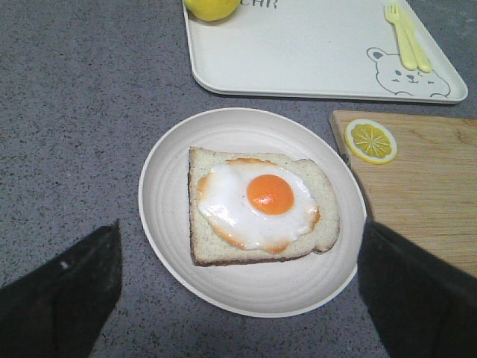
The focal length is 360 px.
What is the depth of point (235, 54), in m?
0.450
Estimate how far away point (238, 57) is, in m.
0.448
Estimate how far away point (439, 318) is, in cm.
7.3
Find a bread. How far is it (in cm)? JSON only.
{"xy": [209, 250], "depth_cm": 28.5}
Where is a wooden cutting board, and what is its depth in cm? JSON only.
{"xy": [421, 194], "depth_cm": 36.8}
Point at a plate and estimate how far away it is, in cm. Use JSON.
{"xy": [270, 290], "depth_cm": 29.0}
